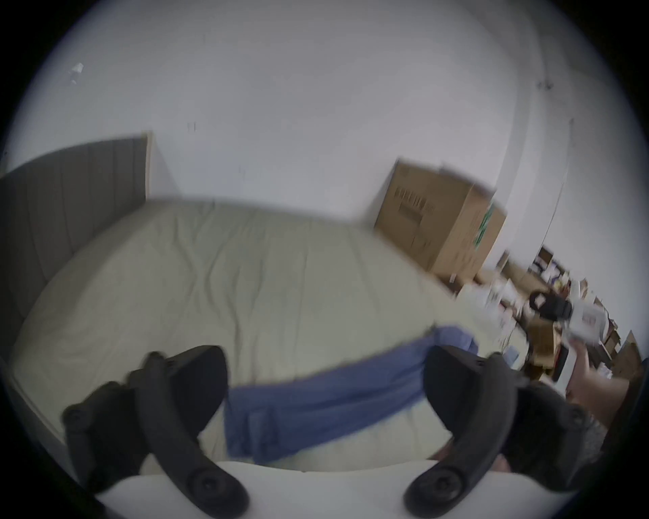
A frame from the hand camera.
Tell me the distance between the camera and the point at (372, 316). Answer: 504mm.
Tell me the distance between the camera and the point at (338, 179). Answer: 1100mm.
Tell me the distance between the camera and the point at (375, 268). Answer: 764mm.
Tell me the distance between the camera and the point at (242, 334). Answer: 342mm.
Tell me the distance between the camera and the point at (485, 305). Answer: 621mm.
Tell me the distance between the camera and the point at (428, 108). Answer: 935mm.
